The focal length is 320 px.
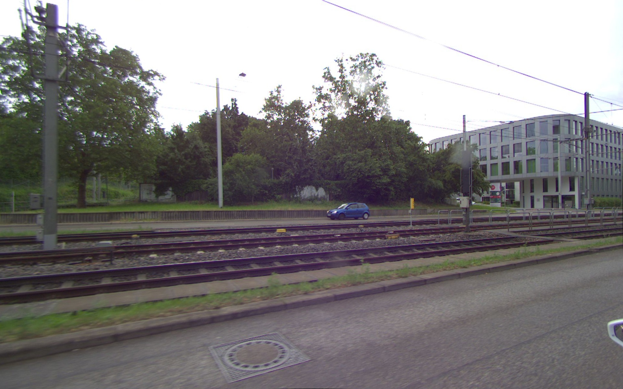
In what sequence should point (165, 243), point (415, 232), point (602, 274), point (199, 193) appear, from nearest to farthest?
point (602, 274) < point (165, 243) < point (415, 232) < point (199, 193)

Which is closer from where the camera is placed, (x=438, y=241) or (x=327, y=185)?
(x=438, y=241)

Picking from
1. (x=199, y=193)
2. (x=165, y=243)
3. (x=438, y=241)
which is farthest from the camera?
(x=199, y=193)

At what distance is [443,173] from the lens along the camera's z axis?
37.6m

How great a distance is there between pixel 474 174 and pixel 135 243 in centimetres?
3884

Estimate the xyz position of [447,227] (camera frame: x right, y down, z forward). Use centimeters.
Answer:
(670, 146, 1596)

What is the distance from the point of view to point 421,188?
39.5 meters

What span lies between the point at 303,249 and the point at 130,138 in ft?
103

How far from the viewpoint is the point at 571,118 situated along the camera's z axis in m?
64.1

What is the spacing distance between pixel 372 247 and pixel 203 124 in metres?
36.2

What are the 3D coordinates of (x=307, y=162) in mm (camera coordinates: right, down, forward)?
(-619, -3352, 32864)

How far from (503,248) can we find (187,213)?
20.9 metres

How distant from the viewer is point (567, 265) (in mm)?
7339

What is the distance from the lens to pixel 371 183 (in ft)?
109

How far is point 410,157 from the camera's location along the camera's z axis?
1430 inches

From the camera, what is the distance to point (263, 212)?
26.5 meters

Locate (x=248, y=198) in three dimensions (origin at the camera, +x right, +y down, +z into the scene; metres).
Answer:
(-6.86, 0.13, 33.41)

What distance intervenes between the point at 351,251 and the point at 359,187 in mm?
23743

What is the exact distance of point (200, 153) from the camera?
33672 mm

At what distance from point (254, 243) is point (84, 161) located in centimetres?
2978

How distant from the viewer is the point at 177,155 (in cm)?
3113

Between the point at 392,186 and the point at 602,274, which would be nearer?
the point at 602,274

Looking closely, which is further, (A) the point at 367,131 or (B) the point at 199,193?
(A) the point at 367,131
